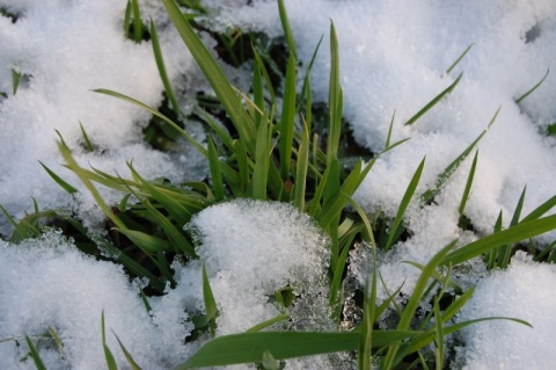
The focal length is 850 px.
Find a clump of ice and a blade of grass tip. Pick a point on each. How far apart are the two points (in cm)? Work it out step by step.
Clump of ice: at (262, 261), depth ≈ 42.8 cm
Blade of grass tip: at (334, 99), depth ≈ 45.3 cm
Gap across the image ≈ 9.2 cm
Depth gap = 45.3 - 42.8 = 2.5 cm
Straight-line distance = √(gap across the image² + depth gap²) = √(9.2² + 2.5²) = 9.5 cm
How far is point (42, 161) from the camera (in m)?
0.484
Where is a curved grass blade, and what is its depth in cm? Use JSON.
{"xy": [433, 101], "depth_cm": 49.3}
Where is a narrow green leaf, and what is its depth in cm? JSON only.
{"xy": [287, 118], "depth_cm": 45.1}
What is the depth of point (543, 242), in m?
0.476
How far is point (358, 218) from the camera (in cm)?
47.0
